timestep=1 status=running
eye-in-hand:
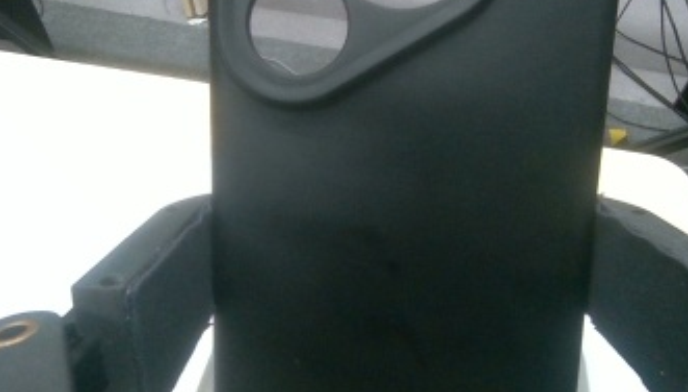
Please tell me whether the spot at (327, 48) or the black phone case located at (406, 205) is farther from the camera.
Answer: The spot at (327, 48)
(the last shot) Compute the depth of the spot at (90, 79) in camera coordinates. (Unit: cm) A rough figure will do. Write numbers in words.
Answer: Thirty-eight centimetres
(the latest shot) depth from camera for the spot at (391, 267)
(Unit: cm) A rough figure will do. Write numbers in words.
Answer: Eight centimetres
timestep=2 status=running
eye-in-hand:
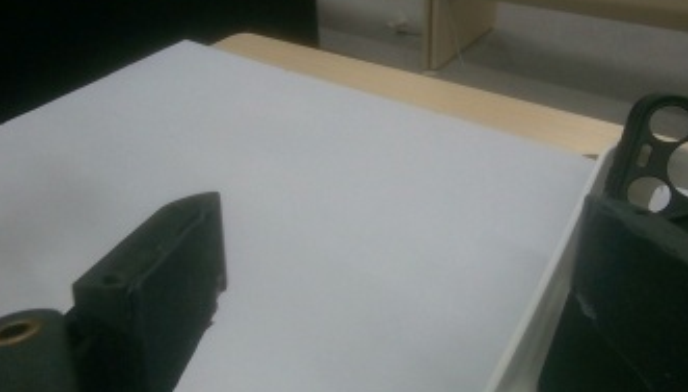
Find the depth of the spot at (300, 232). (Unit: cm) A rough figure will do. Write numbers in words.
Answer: Thirty-three centimetres
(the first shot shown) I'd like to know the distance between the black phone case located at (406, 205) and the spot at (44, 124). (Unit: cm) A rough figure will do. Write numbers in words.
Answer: Thirty-five centimetres
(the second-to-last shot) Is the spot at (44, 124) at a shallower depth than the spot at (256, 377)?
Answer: No
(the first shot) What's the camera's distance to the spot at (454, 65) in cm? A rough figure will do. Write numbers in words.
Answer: Eight centimetres
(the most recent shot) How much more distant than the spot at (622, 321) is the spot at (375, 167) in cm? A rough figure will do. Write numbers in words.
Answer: Thirty centimetres
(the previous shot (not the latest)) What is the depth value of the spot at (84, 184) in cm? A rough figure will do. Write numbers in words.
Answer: Twenty-eight centimetres
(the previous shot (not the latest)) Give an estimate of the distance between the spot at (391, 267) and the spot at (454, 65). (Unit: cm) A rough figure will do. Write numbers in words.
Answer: Four centimetres
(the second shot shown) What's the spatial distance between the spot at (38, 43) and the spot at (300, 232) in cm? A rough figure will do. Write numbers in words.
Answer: Eighty centimetres
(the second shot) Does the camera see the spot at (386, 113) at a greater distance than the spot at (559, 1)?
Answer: No
